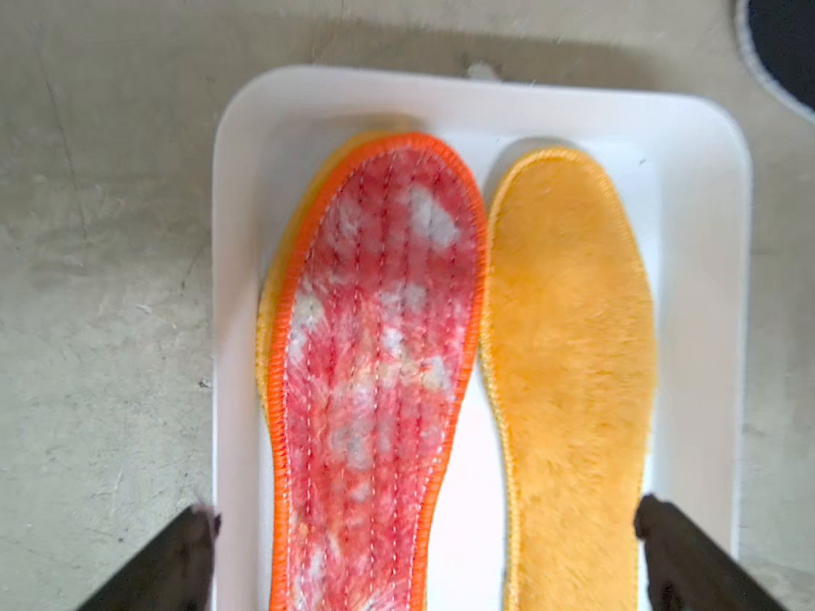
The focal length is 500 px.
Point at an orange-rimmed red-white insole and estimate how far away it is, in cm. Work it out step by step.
Position in the image: (376, 355)
Endpoints: (267, 409), (454, 434)
Apparent size = √((454 - 267)² + (434 - 409)²) = 189 px
True size ≈ 6.5 cm
Depth = focal length · true size / apparent size = 500 · 6.5 / 189 = 17.2 cm
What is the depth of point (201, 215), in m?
0.185
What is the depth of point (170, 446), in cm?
18.5
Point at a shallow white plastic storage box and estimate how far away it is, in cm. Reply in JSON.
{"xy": [702, 149], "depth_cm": 19.3}
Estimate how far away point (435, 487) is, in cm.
17.9
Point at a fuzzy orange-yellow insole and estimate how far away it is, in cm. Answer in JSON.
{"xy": [569, 355], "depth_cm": 20.4}
